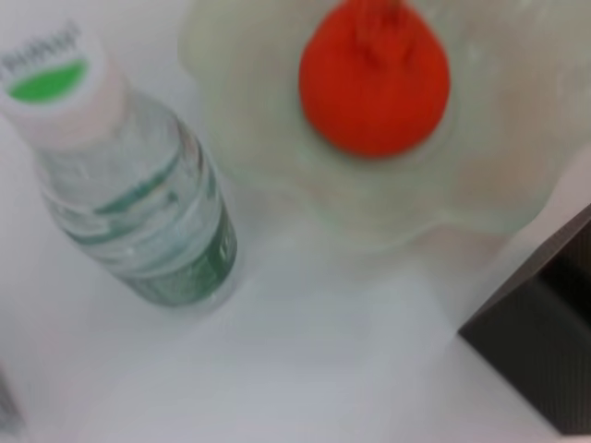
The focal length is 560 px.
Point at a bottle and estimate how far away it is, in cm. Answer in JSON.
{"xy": [130, 188], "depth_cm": 17.4}
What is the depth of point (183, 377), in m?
0.290
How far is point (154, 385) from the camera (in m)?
0.289
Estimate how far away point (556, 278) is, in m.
0.194
